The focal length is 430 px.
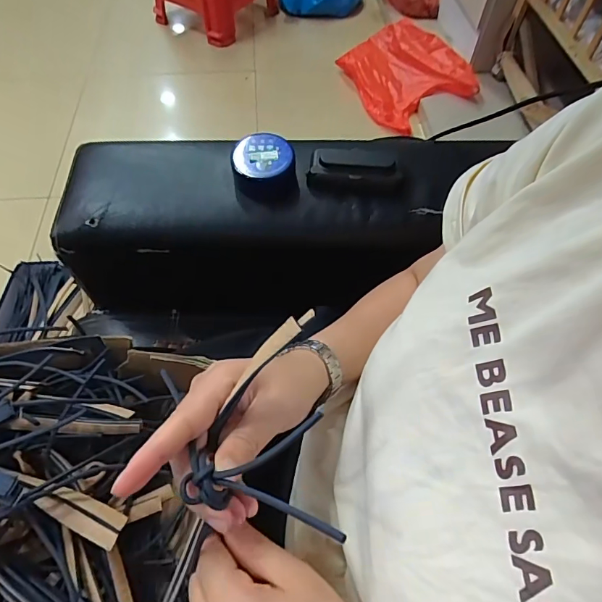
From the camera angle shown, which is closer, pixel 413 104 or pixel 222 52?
pixel 413 104

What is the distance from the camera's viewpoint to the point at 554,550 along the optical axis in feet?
0.579

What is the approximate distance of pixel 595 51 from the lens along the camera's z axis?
39.45 inches

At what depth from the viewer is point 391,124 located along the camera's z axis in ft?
4.389

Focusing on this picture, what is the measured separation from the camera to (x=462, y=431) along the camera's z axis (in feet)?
0.733

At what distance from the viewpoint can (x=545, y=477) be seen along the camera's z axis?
0.189 metres

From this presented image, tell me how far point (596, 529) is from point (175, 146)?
0.533 meters

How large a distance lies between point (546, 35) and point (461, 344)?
1363 millimetres

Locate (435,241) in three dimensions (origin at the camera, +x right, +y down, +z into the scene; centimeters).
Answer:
(15.4, -6.8, 49.7)

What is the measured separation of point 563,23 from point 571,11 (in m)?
0.026

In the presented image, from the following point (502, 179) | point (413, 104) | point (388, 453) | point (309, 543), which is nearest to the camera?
point (388, 453)

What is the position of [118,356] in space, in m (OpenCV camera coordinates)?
(-0.161, 0.049, 0.383)

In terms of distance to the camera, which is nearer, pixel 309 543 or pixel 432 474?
pixel 432 474

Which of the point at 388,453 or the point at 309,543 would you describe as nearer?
the point at 388,453

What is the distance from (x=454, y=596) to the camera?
0.631ft

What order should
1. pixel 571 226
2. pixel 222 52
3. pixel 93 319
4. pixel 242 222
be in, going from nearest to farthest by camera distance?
1. pixel 571 226
2. pixel 242 222
3. pixel 93 319
4. pixel 222 52

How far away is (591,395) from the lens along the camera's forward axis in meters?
0.187

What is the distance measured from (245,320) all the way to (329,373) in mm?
320

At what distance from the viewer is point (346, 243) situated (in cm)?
49.7

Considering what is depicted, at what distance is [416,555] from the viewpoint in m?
0.210

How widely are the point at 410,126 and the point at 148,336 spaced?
1.087 m

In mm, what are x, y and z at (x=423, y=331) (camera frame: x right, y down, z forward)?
(74, 18, 260)

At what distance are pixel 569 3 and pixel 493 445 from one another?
4.280ft
